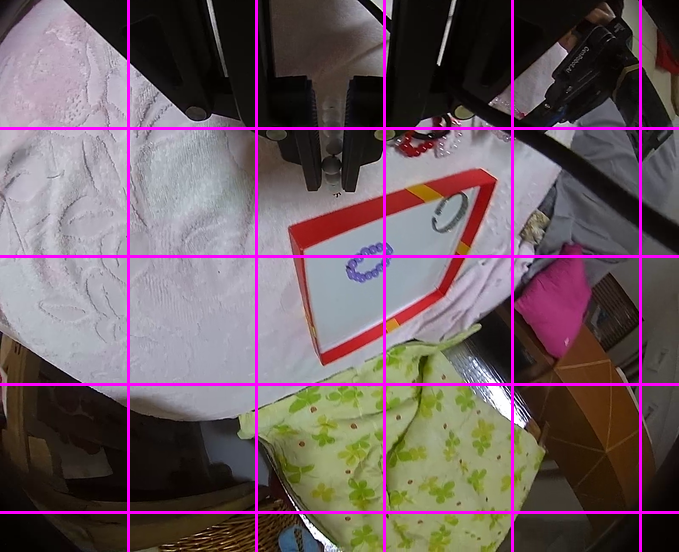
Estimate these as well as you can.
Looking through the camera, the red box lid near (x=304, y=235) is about 0.208 meters away.
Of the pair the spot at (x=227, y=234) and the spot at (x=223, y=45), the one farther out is the spot at (x=227, y=234).
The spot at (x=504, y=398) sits 0.826 meters from the camera.
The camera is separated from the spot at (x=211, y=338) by 0.269 meters.
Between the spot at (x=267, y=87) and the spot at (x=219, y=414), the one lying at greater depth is the spot at (x=219, y=414).
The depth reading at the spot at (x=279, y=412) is 0.535 meters.
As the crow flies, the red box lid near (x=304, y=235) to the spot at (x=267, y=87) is 0.152 meters.
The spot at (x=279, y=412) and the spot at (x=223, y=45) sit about 0.665 meters from each other.
